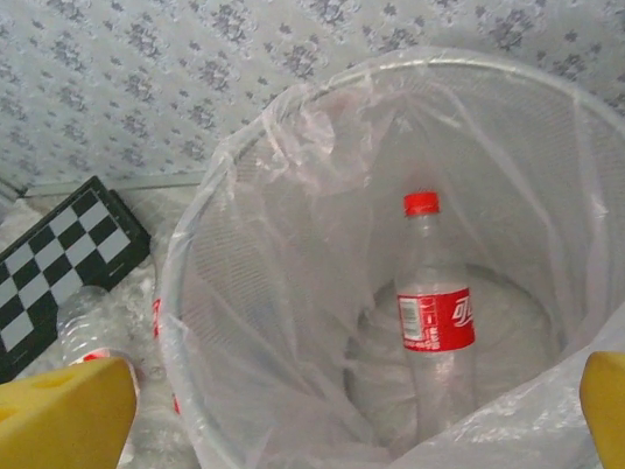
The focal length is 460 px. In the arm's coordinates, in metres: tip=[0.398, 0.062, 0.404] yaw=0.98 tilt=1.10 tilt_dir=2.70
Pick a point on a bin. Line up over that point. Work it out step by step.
Bin: pixel (212, 275)
Where the gripper would land: (439, 459)
Error right in the picture ≈ -0.120 m
Error up in the picture ≈ 0.100 m
Picture right, in the arm's axes = (cos(yaw), sin(yaw)) = (cos(0.98), sin(0.98)) = (0.557, 0.830)
Picture up, in the arm's axes = (-sin(yaw), cos(yaw)) = (-0.830, 0.557)
Move = error right · picture right + error up · picture up = -0.120 · (0.557, 0.830) + 0.100 · (-0.830, 0.557) = (-0.150, -0.044) m
New position = tip + move = (0.398, 0.062) + (-0.150, -0.044) = (0.248, 0.018) m
Distance to move = √((-0.150)² + (-0.044)²) = 0.156 m
Lined up before moving (within 0.02 m)? 0.156 ≥ 0.02, so no
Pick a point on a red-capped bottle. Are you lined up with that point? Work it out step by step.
Red-capped bottle: pixel (434, 322)
Where the gripper would land: (439, 459)
Error right in the picture ≈ -0.010 m
Error up in the picture ≈ 0.116 m
Picture right, in the arm's axes = (cos(yaw), sin(yaw)) = (cos(0.98), sin(0.98)) = (0.557, 0.830)
Picture up, in the arm's axes = (-sin(yaw), cos(yaw)) = (-0.830, 0.557)
Move = error right · picture right + error up · picture up = -0.010 · (0.557, 0.830) + 0.116 · (-0.830, 0.557) = (-0.102, 0.056) m
New position = tip + move = (0.398, 0.062) + (-0.102, 0.056) = (0.296, 0.118) m
Distance to move = √((-0.102)² + 0.056²) = 0.116 m
Lined up (within 0.02 m)? 0.116 ≥ 0.02, so no
